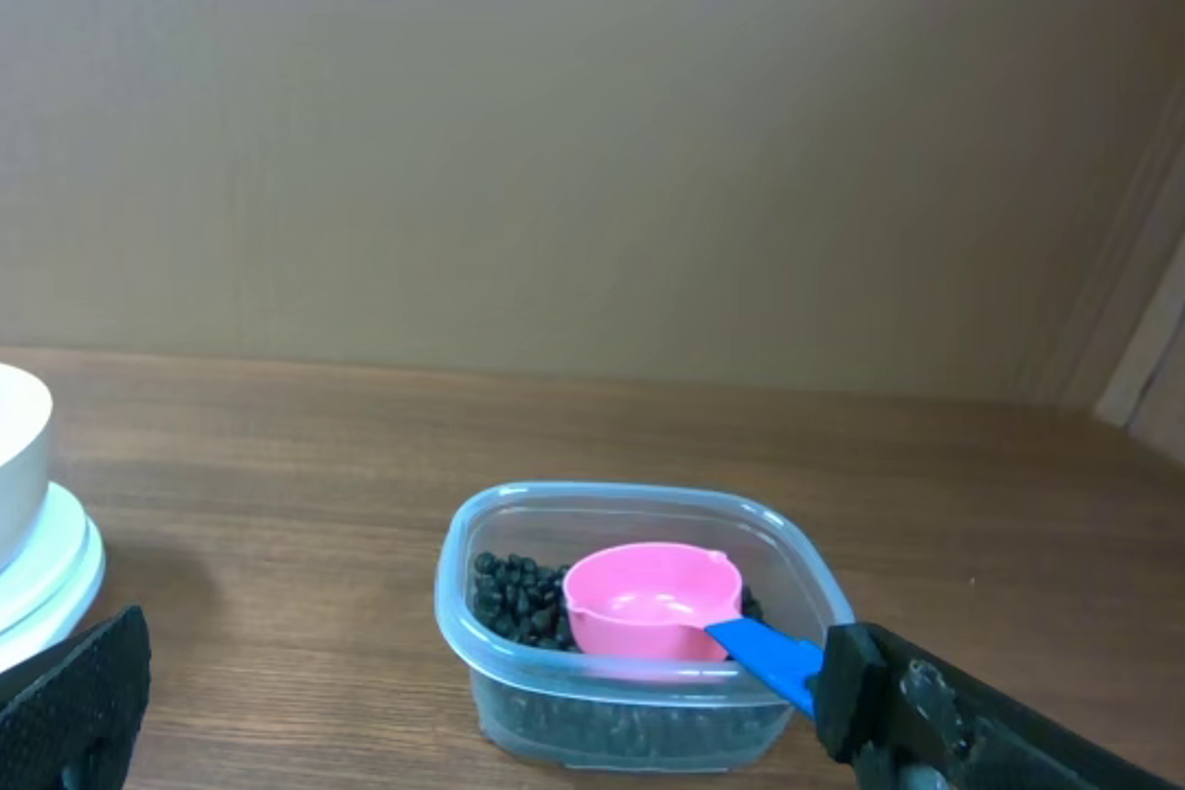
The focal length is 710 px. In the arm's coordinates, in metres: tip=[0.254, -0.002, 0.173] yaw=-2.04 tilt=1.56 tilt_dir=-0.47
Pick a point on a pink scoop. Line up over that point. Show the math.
Pink scoop: pixel (650, 591)
Going straight down, the gripper lands: below the image
Error right in the image ≈ 0.077 m
Error up in the image ≈ 0.182 m
Image right, in the arm's axes = (cos(yaw), sin(yaw)) = (cos(-2.04), sin(-2.04)) = (-0.452, -0.892)
Image up, in the arm's axes = (-sin(yaw), cos(yaw)) = (0.892, -0.452)
Move = error right × image right + error up × image up = 0.077 × (-0.452, -0.892) + 0.182 × (0.892, -0.452) = (0.128, -0.151) m
Goal = tip + move = (0.254, -0.002) + (0.128, -0.151) = (0.382, -0.153) m
Distance to move = √(0.128² + (-0.151)²) = 0.198 m
Lined up to begin with (within 0.02 m)? 0.198 ≥ 0.02, so no
